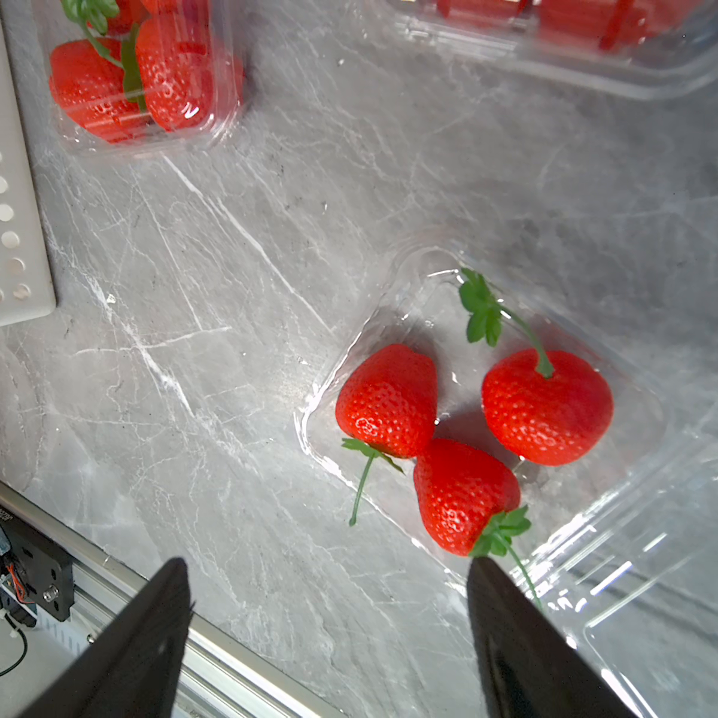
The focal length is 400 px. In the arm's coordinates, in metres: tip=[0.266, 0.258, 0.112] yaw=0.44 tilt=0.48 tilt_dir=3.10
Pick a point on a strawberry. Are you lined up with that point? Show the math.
Strawberry: at (386, 399)
Going straight down, the gripper lands at: (407, 447)
Gap right in the picture ≈ -0.009 m
Gap up in the picture ≈ 0.018 m
Picture right, in the arm's axes = (cos(yaw), sin(yaw)) = (cos(0.44), sin(0.44)) = (0.905, 0.426)
Picture up, in the arm's axes = (-sin(yaw), cos(yaw)) = (-0.426, 0.905)
Move = gap right × picture right + gap up × picture up = -0.009 × (0.905, 0.426) + 0.018 × (-0.426, 0.905) = (-0.016, 0.012) m
New position = tip + move = (0.266, 0.258) + (-0.016, 0.012) = (0.250, 0.270) m
Distance to move = √((-0.016)² + 0.012²) = 0.02000 m
Lined up (within 0.02 m)? 0.02000 ≥ 0.02, so no
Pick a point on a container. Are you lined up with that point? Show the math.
Container: at (147, 81)
Going straight down, the gripper lands at: (407, 447)
Gap right in the picture ≈ -0.107 m
Gap up in the picture ≈ 0.129 m
Picture right, in the arm's axes = (cos(yaw), sin(yaw)) = (cos(0.44), sin(0.44)) = (0.905, 0.426)
Picture up, in the arm's axes = (-sin(yaw), cos(yaw)) = (-0.426, 0.905)
Move = gap right × picture right + gap up × picture up = -0.107 × (0.905, 0.426) + 0.129 × (-0.426, 0.905) = (-0.152, 0.071) m
New position = tip + move = (0.266, 0.258) + (-0.152, 0.071) = (0.114, 0.329) m
Distance to move = √((-0.152)² + 0.071²) = 0.168 m
Lined up (within 0.02 m)? 0.168 ≥ 0.02, so no
